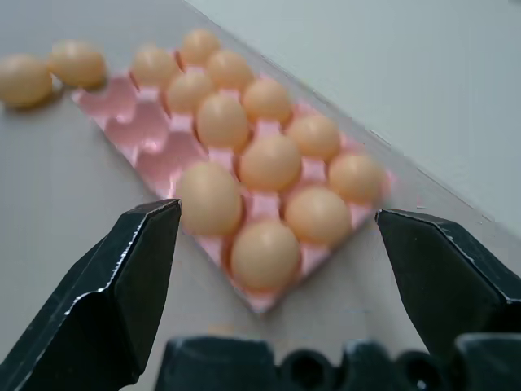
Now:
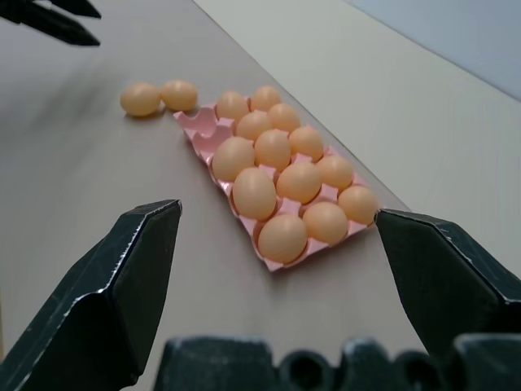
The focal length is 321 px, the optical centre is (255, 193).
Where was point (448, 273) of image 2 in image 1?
on the gripper
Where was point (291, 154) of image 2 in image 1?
[250, 122]
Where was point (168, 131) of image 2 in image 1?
[74, 119]
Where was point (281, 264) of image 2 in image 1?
[270, 295]
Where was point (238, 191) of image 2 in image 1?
[187, 202]
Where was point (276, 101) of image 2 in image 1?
[214, 48]
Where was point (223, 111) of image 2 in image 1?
[143, 76]
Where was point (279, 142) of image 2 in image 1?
[230, 112]
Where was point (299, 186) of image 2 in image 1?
[272, 171]
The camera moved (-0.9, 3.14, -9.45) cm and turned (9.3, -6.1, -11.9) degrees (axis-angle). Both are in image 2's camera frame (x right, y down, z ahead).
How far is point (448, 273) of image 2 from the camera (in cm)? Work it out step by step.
Match in image 1: it moves with the camera, so can't triangulate
Estimated depth ~ 6.7 cm
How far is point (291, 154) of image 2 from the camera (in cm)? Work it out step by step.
Match in image 1: (250, 122)
Lens distortion: small
Corrected for the turn = (250, 122) rotated by (-9.3, 6.1, 11.9) degrees = (293, 179)
Parallax in y = 179 - 154 = 25 px
Pixels from centre = 179 - 193 = -14 px
Depth = (focal length * move down - pixels from centre * move ahead) / parallax = (321 * 3.14 - (-14) * (-9.45)) / 25 = (1007.94 - 132.3) / 25 = 875.64 / 25 = 35.0 cm
